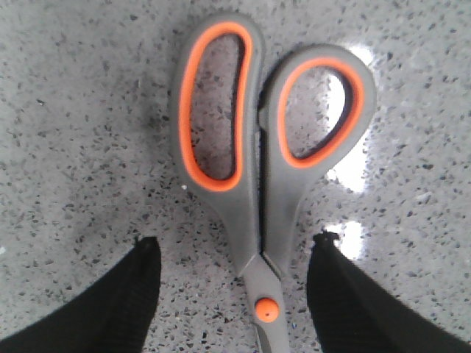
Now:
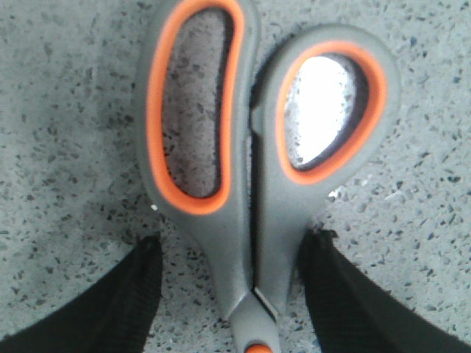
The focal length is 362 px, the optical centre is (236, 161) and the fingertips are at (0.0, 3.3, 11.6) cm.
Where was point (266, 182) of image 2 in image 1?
[270, 167]
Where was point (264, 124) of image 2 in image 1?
[268, 121]
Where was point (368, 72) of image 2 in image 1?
[350, 81]
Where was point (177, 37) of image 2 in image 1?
[202, 55]
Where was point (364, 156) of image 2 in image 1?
[348, 146]
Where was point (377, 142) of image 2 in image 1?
[359, 135]
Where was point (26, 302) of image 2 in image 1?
[84, 261]
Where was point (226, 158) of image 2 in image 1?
[239, 148]
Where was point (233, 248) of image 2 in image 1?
[245, 218]
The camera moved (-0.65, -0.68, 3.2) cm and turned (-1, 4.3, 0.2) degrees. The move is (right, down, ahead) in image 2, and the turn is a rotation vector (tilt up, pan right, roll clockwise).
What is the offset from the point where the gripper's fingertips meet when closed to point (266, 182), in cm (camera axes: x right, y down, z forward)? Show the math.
Match in image 1: (270, 167)
Lens distortion: small
With the camera's turn undone = (270, 167) rotated by (1, -4.3, -0.2) degrees = (243, 161)
Shift in x = 243 - 266 = -23 px
Pixels from centre = 243 - 236 = 7 px
Depth = (focal length * move right - pixels from centre * move ahead) / shift = (362 * (-0.65) - 7 * 3.2) / (-23) = (-235.3 - 22.4) / (-23) = -257.7 / (-23) = 11.2 cm
Right of the camera = (x - centre x) * depth / focal length = (266 - 236) * 11.2 / 362 = 0.9 cm
Down from the camera = (y - centre y) * depth / focal length = (182 - 161) * 11.2 / 362 = 0.6 cm
Offset = (right, down, depth) - fingertips = (0.9, 0.6, 11.2) - (0.0, 3.3, 11.6) = (0.9, -2.7, -0.4) cm
Would the fingertips close on that exact spot? no
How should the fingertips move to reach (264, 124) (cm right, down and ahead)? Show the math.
Match in image 1: (268, 121)
Lens distortion: small
With the camera's turn undone = (268, 121) rotated by (1, -4.3, -0.2) degrees = (241, 115)
Shift in x = 241 - 264 = -23 px
Pixels from centre = 241 - 236 = 5 px
Depth = (focal length * move right - pixels from centre * move ahead) / shift = (362 * (-0.65) - 5 * 3.2) / (-23) = (-235.3 - 16) / (-23) = -251.3 / (-23) = 10.9 cm
Right of the camera = (x - centre x) * depth / focal length = (264 - 236) * 10.9 / 362 = 0.8 cm
Down from the camera = (y - centre y) * depth / focal length = (124 - 161) * 10.9 / 362 = -1.1 cm
Offset = (right, down, depth) - fingertips = (0.8, -1.1, 10.9) - (0.0, 3.3, 11.6) = (0.8, -4.4, -0.7) cm
Would the fingertips close on that exact spot? no
